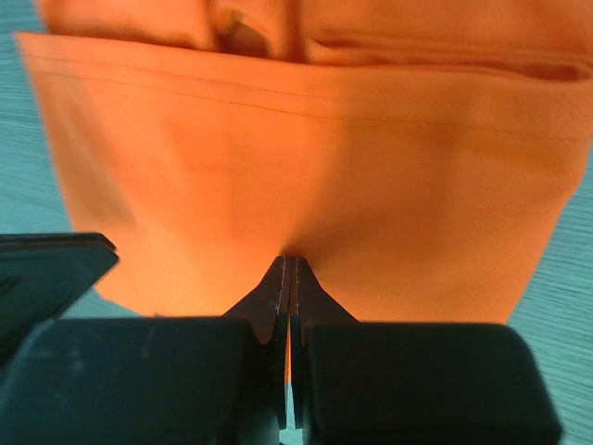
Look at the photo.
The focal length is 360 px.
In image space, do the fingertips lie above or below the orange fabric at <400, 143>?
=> The fingertips appear below the orange fabric at <400, 143> in the image.
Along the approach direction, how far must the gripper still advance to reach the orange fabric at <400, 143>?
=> Estimated 14 millimetres.
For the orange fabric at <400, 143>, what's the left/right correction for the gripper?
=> Best guess: 37 millimetres to the right.
